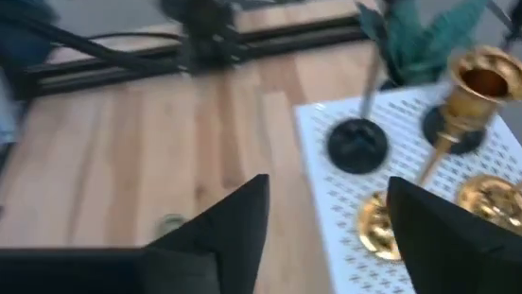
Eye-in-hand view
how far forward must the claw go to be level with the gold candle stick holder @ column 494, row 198 Estimated 5.7 in.
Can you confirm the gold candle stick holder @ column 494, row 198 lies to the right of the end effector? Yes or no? yes
